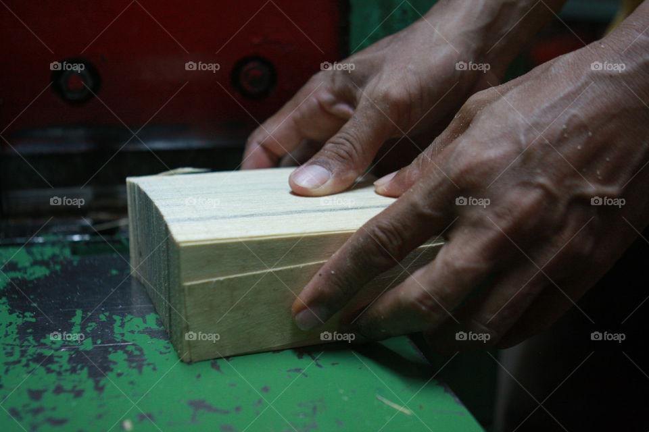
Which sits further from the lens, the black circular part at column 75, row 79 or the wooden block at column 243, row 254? the black circular part
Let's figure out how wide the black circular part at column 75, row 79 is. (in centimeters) 3.4 cm
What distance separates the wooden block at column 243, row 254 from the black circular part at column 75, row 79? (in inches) 8.9 in
